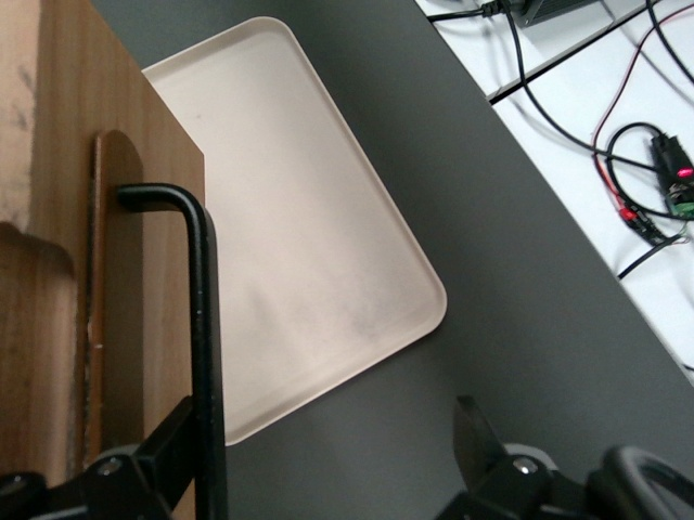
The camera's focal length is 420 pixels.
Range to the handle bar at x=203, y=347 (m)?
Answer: 0.136 meters
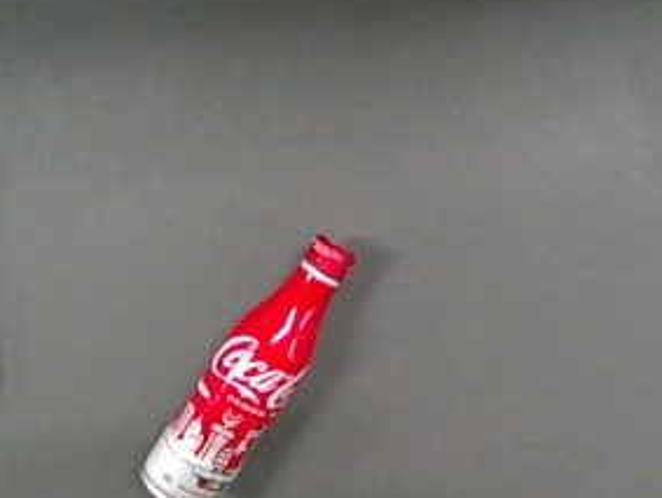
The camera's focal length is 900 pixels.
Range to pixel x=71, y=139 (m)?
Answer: 0.583 meters
